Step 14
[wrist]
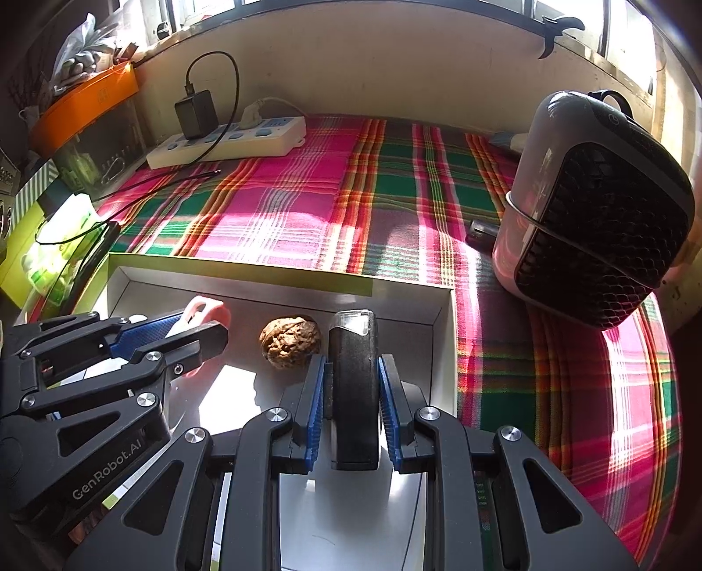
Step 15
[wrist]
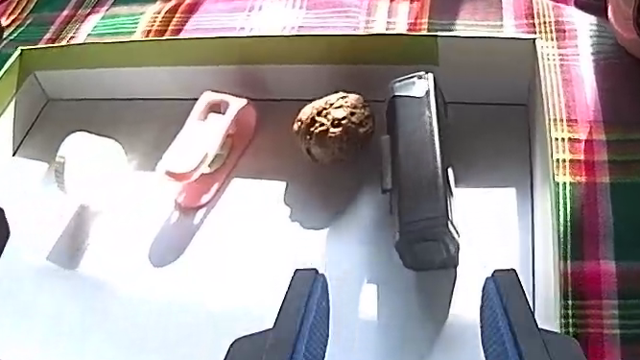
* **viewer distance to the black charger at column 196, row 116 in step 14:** 25.7 centimetres.
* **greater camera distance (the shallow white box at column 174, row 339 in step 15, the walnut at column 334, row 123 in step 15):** The walnut.
